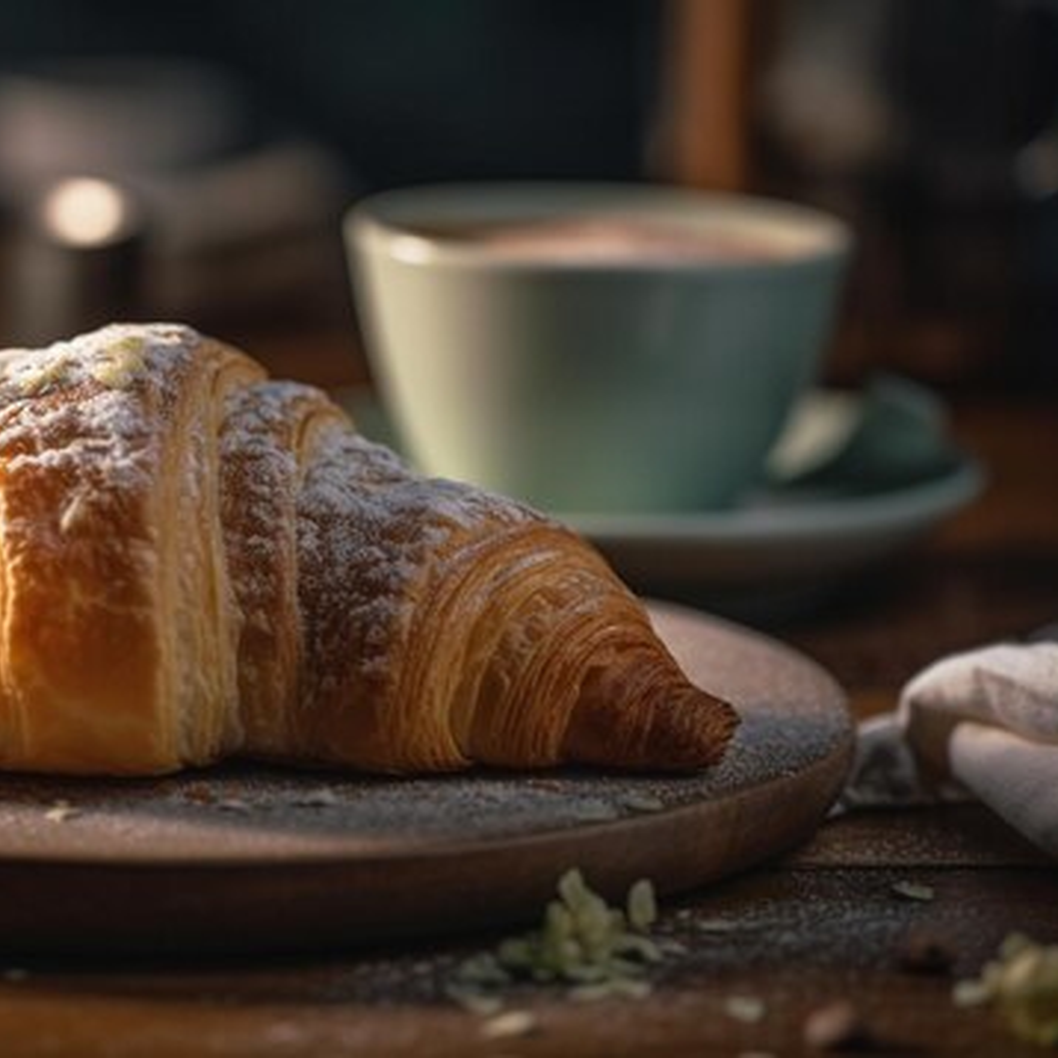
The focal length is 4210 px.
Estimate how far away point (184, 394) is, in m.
0.601
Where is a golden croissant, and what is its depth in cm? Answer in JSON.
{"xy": [137, 592], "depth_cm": 57.6}
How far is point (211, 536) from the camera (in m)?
0.591
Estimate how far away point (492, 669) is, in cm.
59.2
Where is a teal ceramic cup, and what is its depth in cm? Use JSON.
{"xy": [595, 338], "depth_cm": 76.1}
